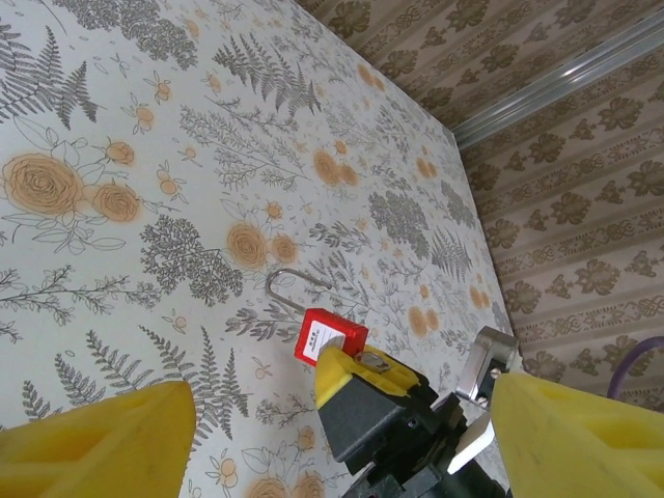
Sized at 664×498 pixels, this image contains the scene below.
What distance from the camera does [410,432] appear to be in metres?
0.235

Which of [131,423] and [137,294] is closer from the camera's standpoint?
[131,423]

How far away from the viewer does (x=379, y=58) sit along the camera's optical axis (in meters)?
0.721

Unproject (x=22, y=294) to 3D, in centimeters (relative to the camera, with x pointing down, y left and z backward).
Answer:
(2.4, 16.6, -21.1)

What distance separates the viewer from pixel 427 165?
2.380ft

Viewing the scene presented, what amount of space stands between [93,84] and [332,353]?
253mm

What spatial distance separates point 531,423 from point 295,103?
0.453m

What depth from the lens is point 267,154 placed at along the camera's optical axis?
1.318 ft

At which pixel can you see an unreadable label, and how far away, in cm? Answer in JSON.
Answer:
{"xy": [312, 337], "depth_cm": 29.2}

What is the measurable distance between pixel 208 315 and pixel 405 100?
60.8 cm

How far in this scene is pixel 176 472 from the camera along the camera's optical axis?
0.279 ft

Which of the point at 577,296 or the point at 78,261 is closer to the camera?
the point at 78,261

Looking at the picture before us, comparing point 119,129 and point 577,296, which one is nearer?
point 119,129

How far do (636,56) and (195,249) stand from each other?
2.880 ft

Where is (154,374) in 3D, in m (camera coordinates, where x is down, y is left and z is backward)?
(0.077, 0.112, -0.248)

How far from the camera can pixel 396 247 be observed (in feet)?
1.751

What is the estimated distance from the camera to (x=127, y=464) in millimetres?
66

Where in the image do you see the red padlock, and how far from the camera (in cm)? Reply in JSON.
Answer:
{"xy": [334, 338], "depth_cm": 28.3}

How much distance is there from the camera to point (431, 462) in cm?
21.5
